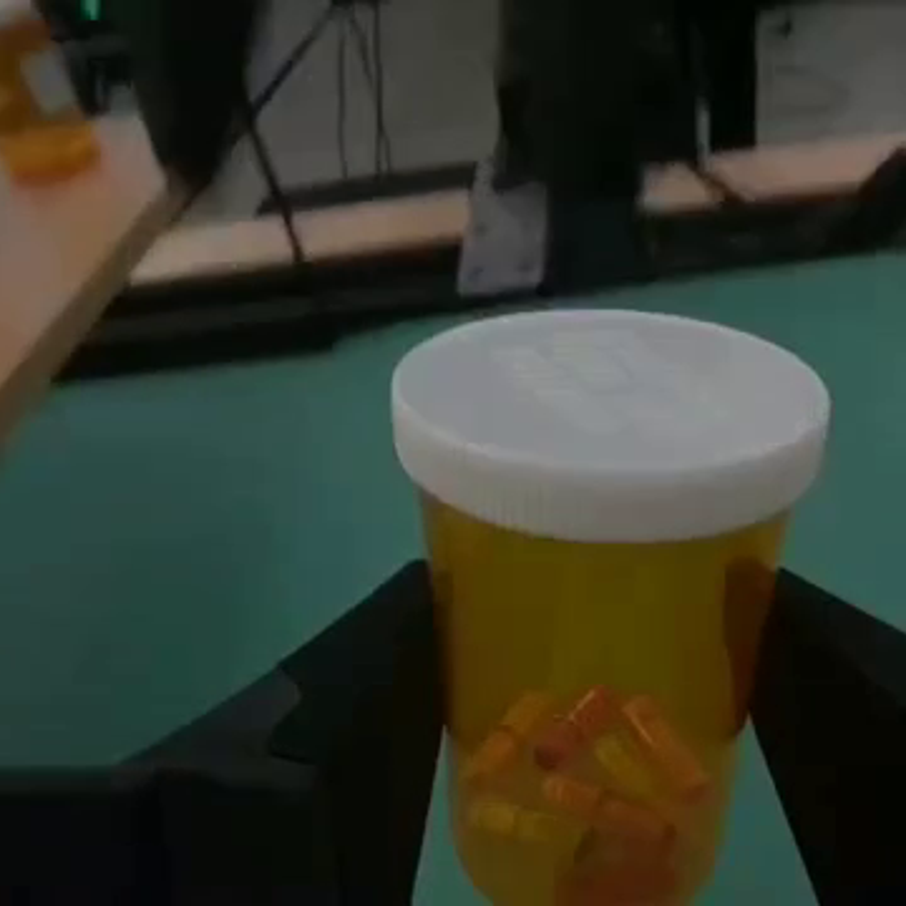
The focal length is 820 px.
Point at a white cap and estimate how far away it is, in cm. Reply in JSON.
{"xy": [605, 426], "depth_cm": 7.3}
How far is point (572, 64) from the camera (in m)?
0.391
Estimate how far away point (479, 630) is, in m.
0.083
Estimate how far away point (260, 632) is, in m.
0.336
